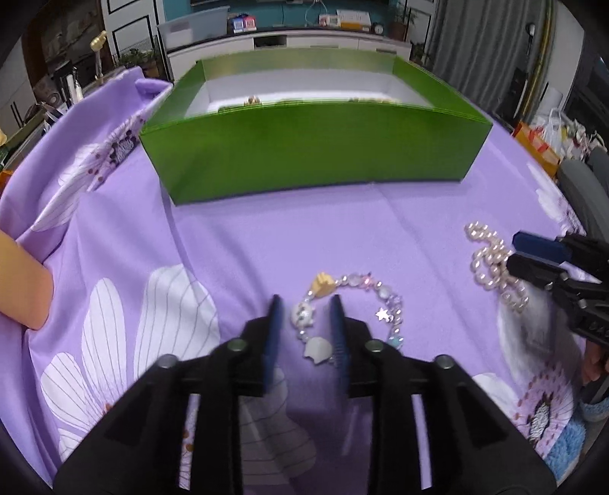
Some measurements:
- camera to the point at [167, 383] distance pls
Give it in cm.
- 5 centimetres
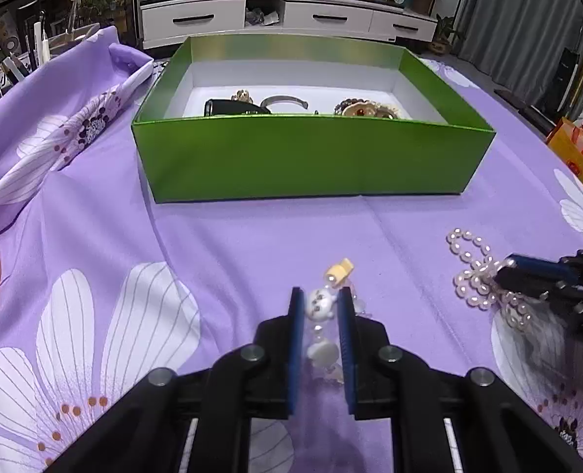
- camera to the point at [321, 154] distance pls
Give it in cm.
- 20 centimetres
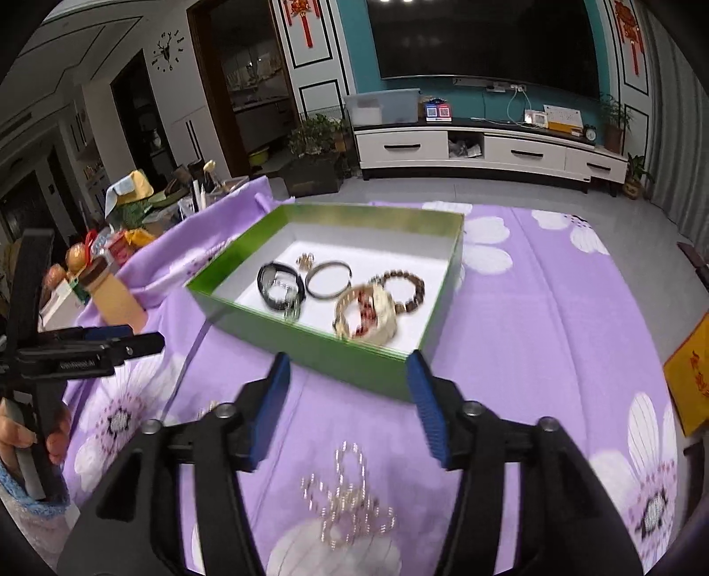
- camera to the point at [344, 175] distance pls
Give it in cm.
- 183 centimetres
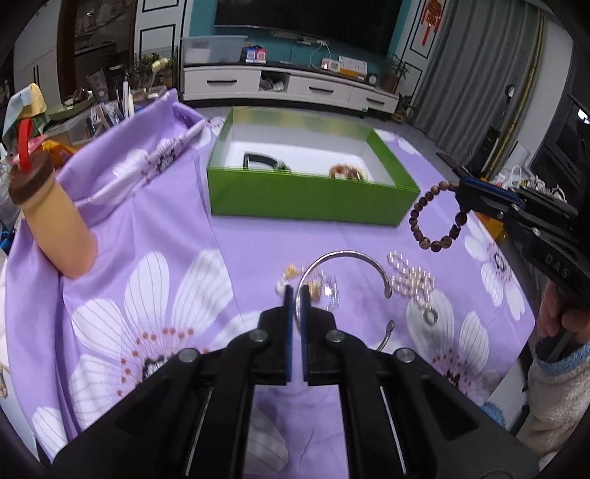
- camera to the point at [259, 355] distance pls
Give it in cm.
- 7 centimetres
